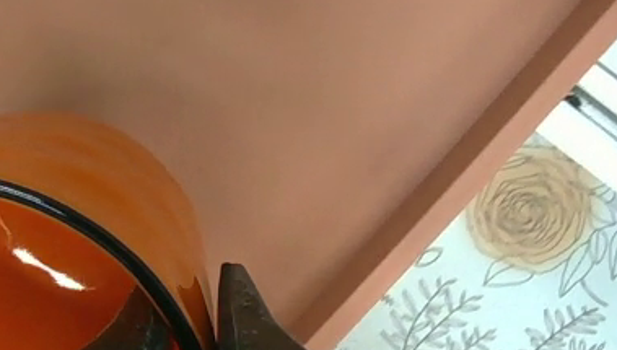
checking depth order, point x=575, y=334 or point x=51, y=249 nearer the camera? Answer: Point x=51, y=249 is the nearer one.
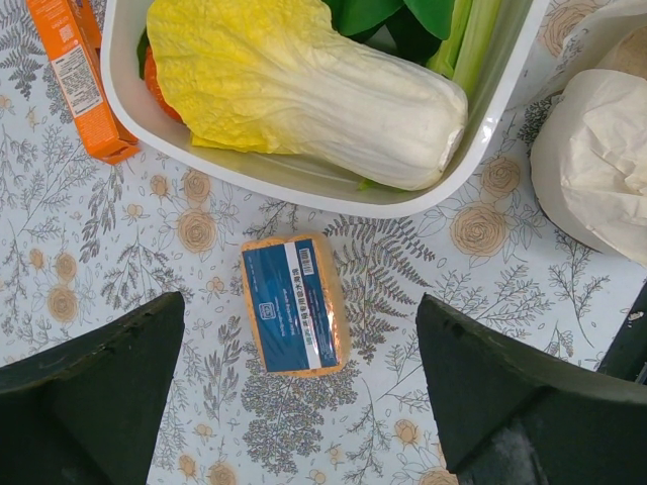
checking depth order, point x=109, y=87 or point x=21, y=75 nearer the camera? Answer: Point x=109, y=87 is the nearer one.
